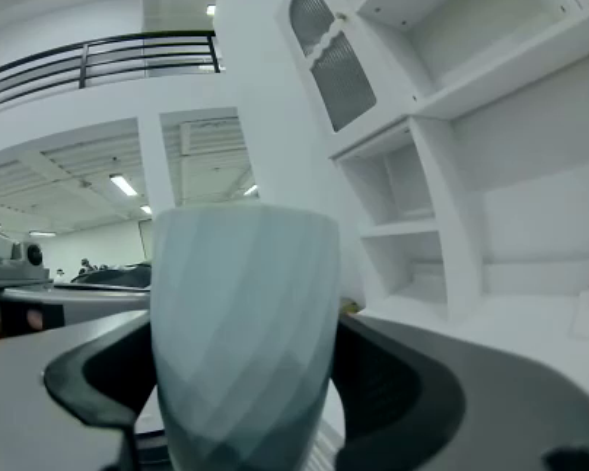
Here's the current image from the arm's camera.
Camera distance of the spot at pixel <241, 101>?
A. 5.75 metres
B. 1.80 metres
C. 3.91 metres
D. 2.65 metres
B
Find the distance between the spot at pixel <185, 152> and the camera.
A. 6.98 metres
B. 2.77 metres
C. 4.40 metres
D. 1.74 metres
B
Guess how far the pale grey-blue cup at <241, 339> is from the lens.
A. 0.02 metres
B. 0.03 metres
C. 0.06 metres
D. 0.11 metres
C
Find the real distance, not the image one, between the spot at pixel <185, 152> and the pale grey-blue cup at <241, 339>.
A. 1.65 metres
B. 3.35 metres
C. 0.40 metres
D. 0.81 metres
B
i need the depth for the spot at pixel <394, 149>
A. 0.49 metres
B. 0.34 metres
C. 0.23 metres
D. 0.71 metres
D
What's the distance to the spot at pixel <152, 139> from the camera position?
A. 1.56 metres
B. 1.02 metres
A
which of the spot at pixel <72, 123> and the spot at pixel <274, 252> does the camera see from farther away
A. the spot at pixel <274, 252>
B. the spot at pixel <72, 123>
B
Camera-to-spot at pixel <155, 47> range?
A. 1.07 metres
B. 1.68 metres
B
